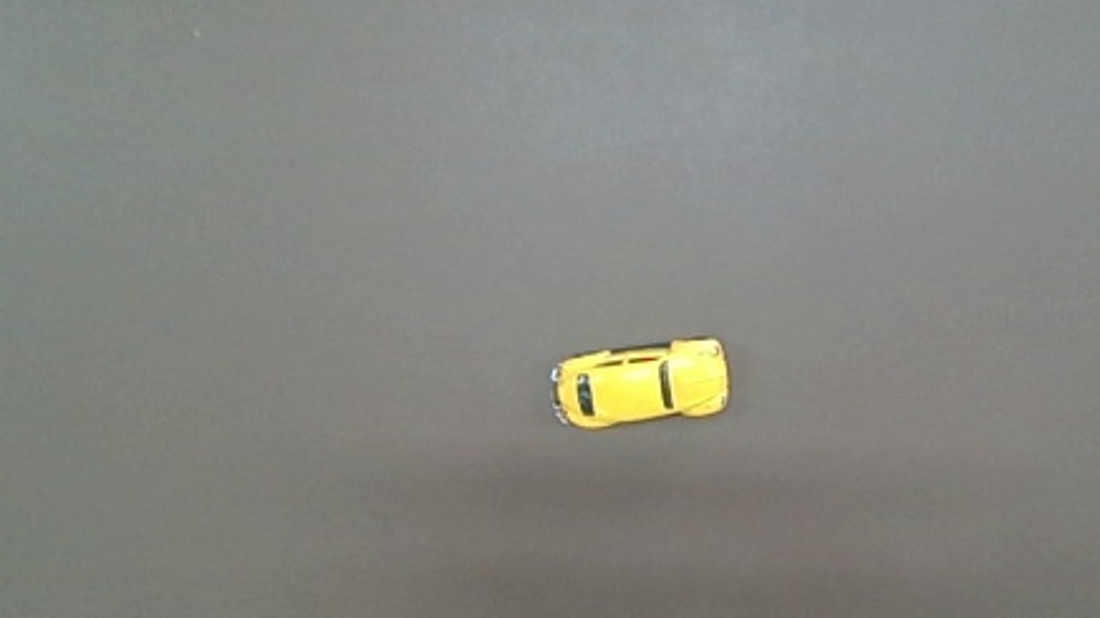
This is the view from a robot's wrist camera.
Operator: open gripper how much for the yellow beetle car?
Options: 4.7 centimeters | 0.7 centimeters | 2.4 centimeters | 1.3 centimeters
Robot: 4.7 centimeters
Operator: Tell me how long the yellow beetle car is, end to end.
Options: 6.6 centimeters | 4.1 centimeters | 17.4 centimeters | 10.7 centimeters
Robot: 10.7 centimeters
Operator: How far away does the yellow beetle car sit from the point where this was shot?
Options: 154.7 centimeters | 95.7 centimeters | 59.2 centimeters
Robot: 59.2 centimeters
